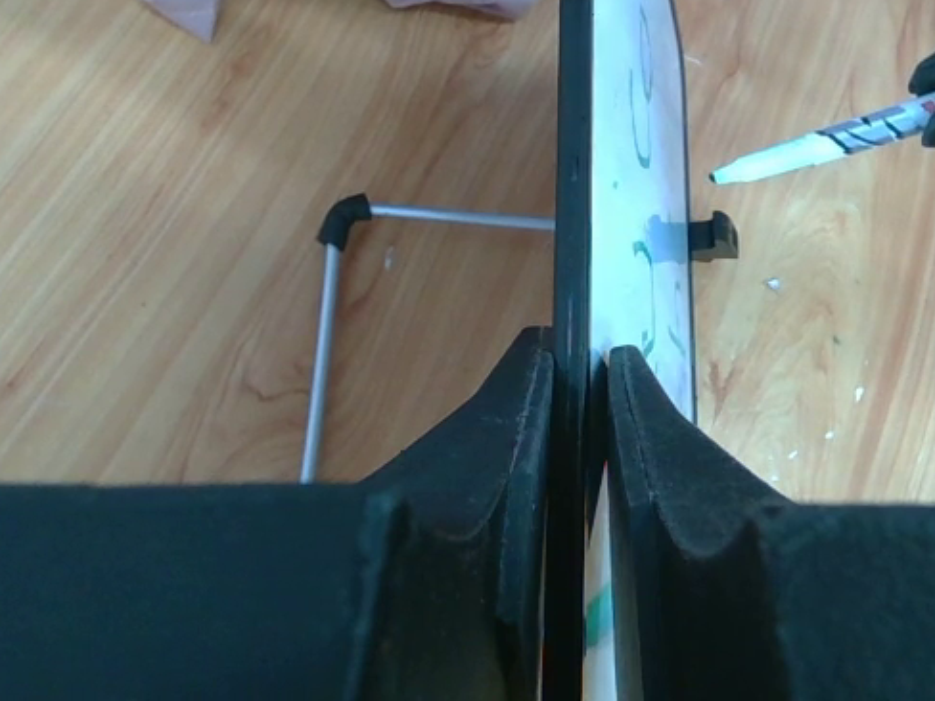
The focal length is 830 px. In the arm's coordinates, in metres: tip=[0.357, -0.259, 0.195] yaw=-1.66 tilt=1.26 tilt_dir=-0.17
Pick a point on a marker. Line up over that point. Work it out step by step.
Marker: pixel (888, 127)
Where the gripper would land: (579, 354)
Error right in the picture ≈ 0.094 m
Error up in the picture ≈ 0.081 m
Picture right, in the arm's axes = (cos(yaw), sin(yaw)) = (cos(-1.66), sin(-1.66)) = (-0.089, -0.996)
Picture up, in the arm's axes = (-sin(yaw), cos(yaw)) = (0.996, -0.089)
Move = error right · picture right + error up · picture up = 0.094 · (-0.089, -0.996) + 0.081 · (0.996, -0.089) = (0.072, -0.101) m
New position = tip + move = (0.357, -0.259) + (0.072, -0.101) = (0.429, -0.360) m
Distance to move = √(0.072² + (-0.101)²) = 0.124 m
Lined up before the move (within 0.02 m)? 0.124 ≥ 0.02, so no
